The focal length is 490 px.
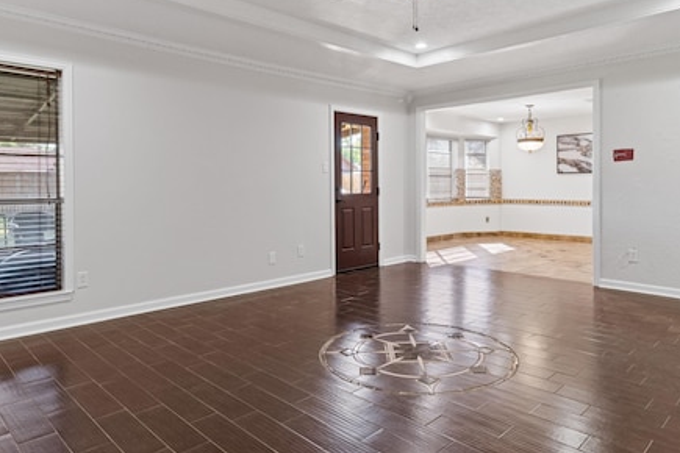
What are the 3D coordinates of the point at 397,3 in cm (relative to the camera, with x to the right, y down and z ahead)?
(49, -189, 404)

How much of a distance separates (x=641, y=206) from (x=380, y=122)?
3.52 metres

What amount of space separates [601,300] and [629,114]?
6.70 ft

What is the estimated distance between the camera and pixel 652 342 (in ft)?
11.5

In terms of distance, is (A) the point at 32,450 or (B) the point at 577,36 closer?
(A) the point at 32,450

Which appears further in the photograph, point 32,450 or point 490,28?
point 490,28

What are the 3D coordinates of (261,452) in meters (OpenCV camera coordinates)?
(-0.35, 1.01, 2.23)

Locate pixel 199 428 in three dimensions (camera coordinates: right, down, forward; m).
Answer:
(-0.69, 0.99, 2.46)

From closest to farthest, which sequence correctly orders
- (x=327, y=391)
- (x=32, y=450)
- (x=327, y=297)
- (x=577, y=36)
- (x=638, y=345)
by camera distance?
(x=32, y=450)
(x=327, y=391)
(x=638, y=345)
(x=577, y=36)
(x=327, y=297)

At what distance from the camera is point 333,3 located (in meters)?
4.04

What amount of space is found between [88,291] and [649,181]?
18.4ft

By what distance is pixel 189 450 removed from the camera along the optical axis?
7.43 feet

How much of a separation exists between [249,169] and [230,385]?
296 centimetres

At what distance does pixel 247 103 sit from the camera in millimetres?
5414

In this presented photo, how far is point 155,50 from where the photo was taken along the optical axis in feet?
15.3

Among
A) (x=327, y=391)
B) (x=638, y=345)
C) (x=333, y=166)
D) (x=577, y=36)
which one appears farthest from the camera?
(x=333, y=166)

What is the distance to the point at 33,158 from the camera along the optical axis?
4.10 m

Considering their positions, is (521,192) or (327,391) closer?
(327,391)

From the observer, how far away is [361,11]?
4212 millimetres

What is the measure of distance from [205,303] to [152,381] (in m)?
1.96

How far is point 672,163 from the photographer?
4.79m

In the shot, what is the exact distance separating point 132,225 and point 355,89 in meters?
3.44

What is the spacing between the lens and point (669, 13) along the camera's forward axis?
3.78m
